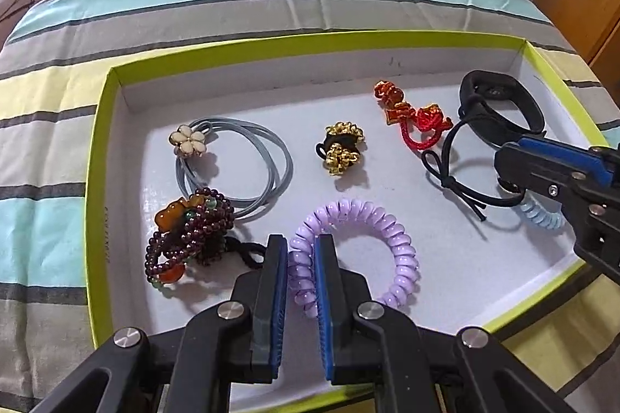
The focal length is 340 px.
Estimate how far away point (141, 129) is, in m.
0.157
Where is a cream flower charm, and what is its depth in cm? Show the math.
Location: (189, 141)
Endpoints: (170, 134), (206, 150)
Apparent span = √((206 - 170)² + (150 - 134)²) = 39 px
Real span ≈ 1.7 cm
Depth = focal length · real span / apparent span = 340 · 1.7 / 39 = 14.8 cm
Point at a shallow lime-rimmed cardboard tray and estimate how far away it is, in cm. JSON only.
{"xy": [134, 81], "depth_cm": 14.9}
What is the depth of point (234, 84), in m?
0.171
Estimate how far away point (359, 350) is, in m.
0.069
